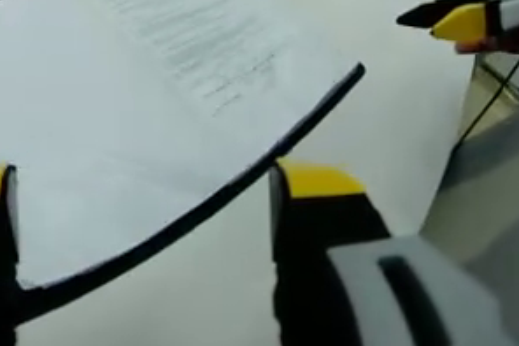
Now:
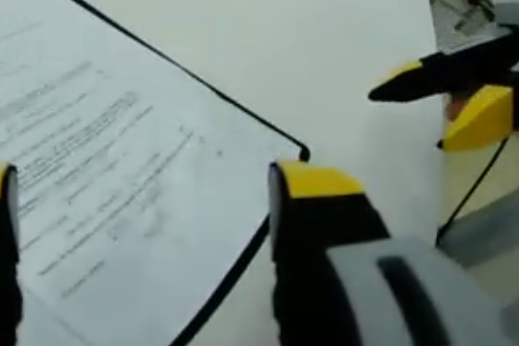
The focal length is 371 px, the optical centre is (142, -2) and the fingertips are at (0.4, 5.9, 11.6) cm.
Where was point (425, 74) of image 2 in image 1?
[437, 7]
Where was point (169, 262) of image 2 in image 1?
[276, 102]
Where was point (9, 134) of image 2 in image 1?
[180, 30]
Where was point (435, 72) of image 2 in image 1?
[444, 6]
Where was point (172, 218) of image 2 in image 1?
[280, 81]
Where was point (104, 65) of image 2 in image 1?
[237, 1]
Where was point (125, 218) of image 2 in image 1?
[251, 77]
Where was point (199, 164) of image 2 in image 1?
[296, 57]
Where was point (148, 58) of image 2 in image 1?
[263, 1]
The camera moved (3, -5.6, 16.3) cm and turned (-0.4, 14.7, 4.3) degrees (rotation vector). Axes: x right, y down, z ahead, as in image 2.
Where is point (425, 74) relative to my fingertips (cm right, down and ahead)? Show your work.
Same point in image 1: (437, 7)
Lens distortion: too large to triangulate
Estimated depth ≈ 20.5 cm
Right of the camera ≈ 20.3 cm
Down from the camera ≈ 5.5 cm
Offset = (right, down, depth) − fingertips = (20.3, 5.5, 20.5) − (0.4, 5.9, 11.6) = (19.9, -0.4, 8.9) cm
Between the fingers? no
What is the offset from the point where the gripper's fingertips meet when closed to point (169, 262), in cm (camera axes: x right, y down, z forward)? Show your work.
Same point in image 1: (276, 102)
Lens distortion: too large to triangulate
Estimated depth ≈ 15.9 cm
Right of the camera ≈ 1.4 cm
Down from the camera ≈ 13.9 cm
Offset = (right, down, depth) − fingertips = (1.4, 13.9, 15.9) − (0.4, 5.9, 11.6) = (1.0, 8.0, 4.3) cm
Between the fingers? no
